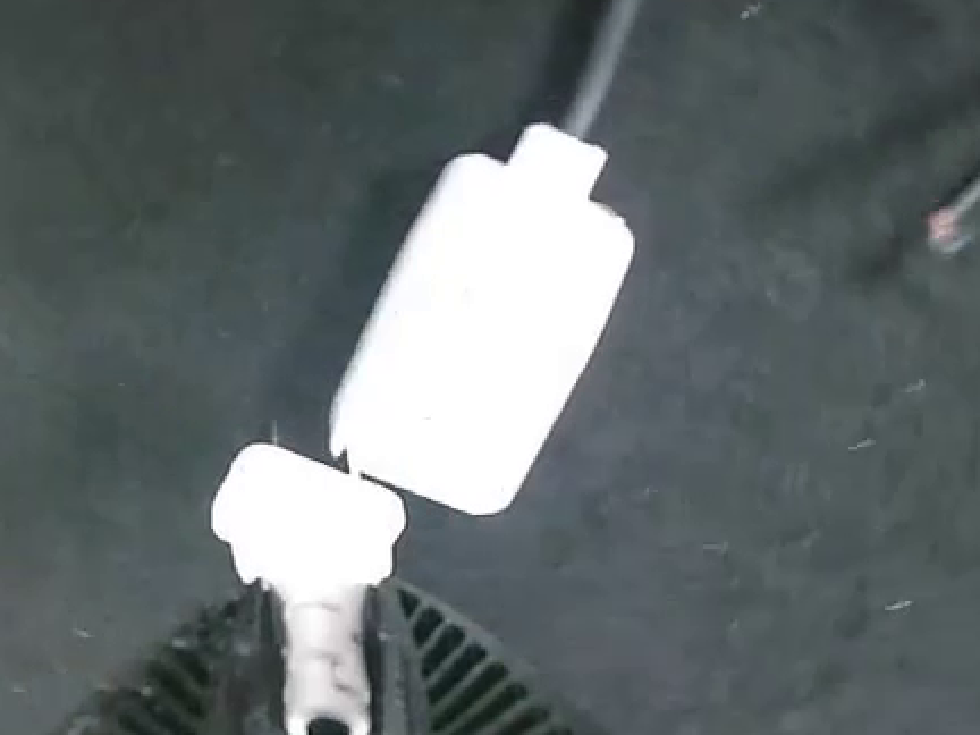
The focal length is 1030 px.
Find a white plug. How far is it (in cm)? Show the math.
Location: (502, 286)
Opposite edges: (407, 489), (574, 136)
Span in the image = sqrt((574 - 407)^2 + (489 - 136)^2) = 391 px
Actual span ≈ 5.7 cm
Distance = focal length * actual span / span in the image = 1030 * 5.7 / 391 = 15.0 cm
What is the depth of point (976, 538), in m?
0.189
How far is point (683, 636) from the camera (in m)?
0.200
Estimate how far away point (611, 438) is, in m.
0.180
